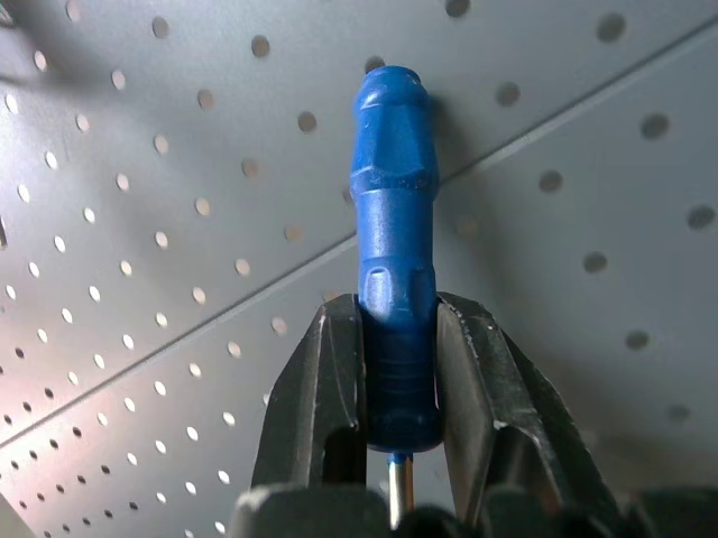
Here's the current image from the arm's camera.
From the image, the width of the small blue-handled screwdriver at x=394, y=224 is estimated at 16 mm.
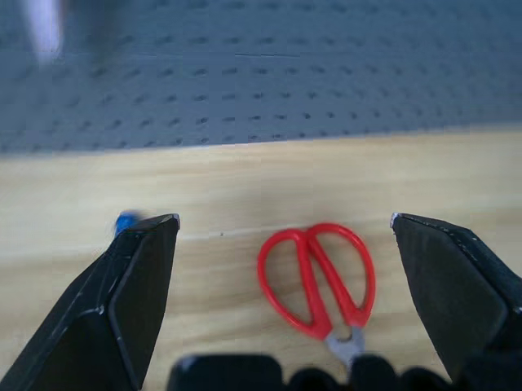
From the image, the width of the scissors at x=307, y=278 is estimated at 89 mm.
